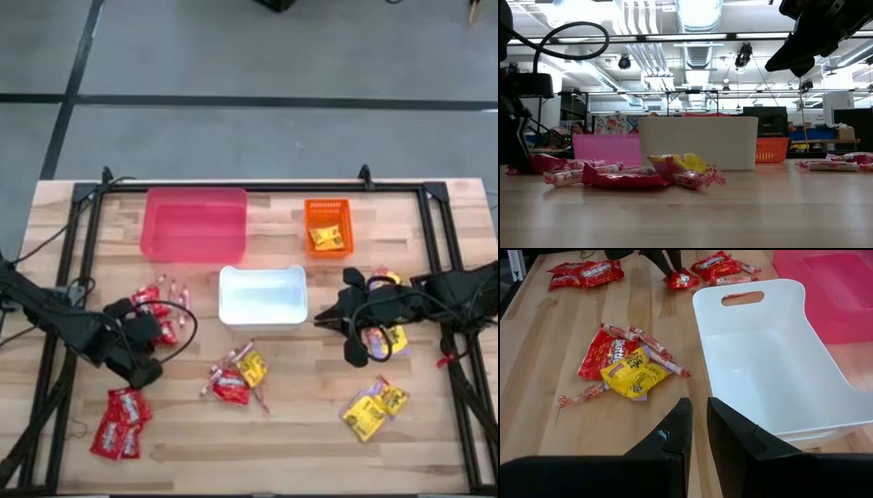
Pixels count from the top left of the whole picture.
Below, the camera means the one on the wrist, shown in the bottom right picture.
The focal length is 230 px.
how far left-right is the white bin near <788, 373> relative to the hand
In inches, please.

For the white bin near <788, 373>: 4.9 inches to the right.

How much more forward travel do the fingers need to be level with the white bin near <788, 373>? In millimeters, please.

Approximately 176 millimeters.

